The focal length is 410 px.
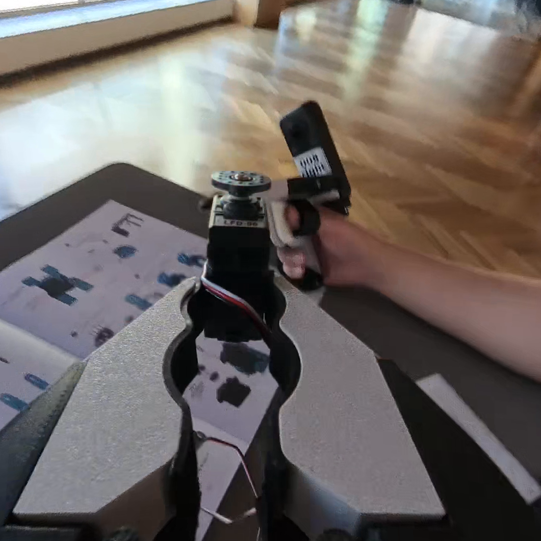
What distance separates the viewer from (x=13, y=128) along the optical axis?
2754 millimetres

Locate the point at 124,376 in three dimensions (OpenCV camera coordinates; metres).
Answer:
(-0.033, 0.024, 0.086)

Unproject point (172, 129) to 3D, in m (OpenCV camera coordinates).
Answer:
(-0.761, -1.023, 3.179)

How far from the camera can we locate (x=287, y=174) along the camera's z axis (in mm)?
2987

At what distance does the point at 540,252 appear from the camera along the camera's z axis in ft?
9.231

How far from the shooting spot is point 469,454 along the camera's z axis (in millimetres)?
72

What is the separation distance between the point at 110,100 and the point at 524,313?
3624 mm

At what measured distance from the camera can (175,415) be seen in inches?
3.01

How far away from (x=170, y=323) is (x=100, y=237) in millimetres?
394

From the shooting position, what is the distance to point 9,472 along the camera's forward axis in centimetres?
6.3

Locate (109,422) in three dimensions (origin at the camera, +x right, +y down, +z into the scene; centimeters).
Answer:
(-3.1, 3.0, 7.4)

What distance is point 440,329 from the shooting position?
45.7cm

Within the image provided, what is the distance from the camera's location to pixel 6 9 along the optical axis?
3374mm

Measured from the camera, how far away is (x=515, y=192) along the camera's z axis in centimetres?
346.2
